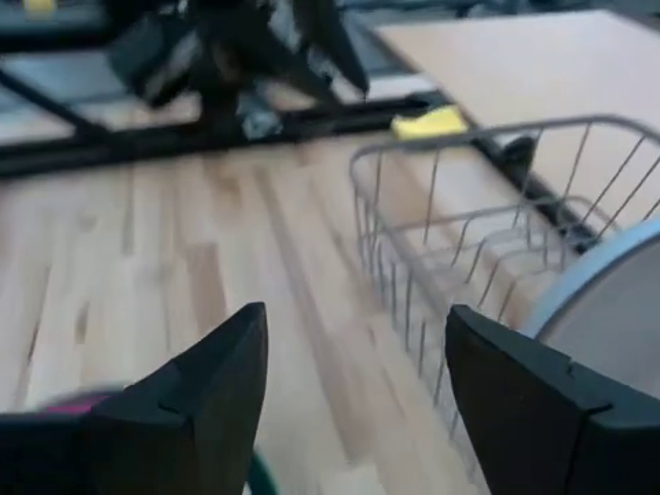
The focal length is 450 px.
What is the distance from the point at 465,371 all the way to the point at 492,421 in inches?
0.49

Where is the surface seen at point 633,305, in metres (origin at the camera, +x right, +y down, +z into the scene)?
(0.192, 0.037, 0.285)

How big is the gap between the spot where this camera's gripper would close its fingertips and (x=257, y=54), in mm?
188

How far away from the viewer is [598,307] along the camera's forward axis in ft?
0.90

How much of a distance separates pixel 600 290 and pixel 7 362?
47.6 centimetres

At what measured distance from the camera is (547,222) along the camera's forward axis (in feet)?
1.84

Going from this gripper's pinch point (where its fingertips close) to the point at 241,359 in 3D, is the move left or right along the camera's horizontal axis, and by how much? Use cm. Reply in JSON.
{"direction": "left", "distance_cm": 2.3}

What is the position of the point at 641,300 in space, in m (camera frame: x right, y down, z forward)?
(0.197, 0.034, 0.285)

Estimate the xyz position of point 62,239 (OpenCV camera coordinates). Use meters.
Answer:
(-0.315, -0.009, 0.514)

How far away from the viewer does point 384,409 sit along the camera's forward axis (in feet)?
1.24

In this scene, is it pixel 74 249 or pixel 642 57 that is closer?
pixel 74 249

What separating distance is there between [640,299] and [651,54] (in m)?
1.05

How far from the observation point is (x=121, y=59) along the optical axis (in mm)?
220

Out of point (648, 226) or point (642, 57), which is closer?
point (648, 226)

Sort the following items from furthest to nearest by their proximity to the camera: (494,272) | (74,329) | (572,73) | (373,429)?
(572,73)
(494,272)
(74,329)
(373,429)

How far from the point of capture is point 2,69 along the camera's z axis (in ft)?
1.69

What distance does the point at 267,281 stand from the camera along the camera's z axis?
0.48 metres

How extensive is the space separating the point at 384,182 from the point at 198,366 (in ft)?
1.85

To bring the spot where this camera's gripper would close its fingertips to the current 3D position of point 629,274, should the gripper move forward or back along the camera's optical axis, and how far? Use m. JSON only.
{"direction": "forward", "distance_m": 0.161}

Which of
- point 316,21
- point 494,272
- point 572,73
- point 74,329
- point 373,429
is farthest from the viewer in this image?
point 572,73

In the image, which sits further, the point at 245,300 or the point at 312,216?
the point at 312,216

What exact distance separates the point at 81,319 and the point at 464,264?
1.333ft

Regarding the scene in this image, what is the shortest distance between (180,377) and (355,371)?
35.1cm

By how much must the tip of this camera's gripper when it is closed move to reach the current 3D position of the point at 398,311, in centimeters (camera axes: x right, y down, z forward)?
(6.1, 4.6, 34.5)

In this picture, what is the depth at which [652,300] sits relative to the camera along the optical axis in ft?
0.95

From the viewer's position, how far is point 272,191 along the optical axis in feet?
1.95

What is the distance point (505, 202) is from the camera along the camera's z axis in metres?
0.59
